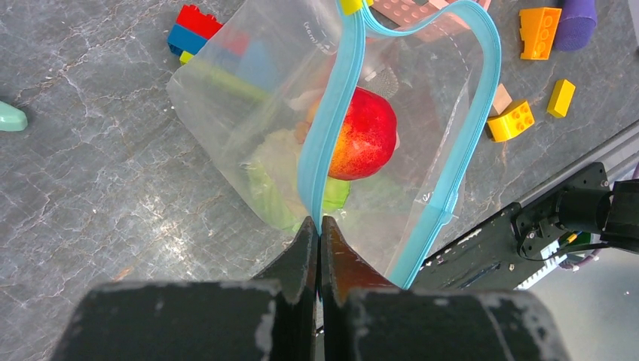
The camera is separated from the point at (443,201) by 0.198 metres.
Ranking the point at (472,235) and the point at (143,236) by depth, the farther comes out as the point at (472,235).
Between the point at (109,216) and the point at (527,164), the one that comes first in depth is the point at (109,216).
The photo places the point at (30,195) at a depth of 0.287 metres.
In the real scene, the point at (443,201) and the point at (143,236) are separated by 0.281 metres, point to point.
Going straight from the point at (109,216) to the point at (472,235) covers 0.434 metres.
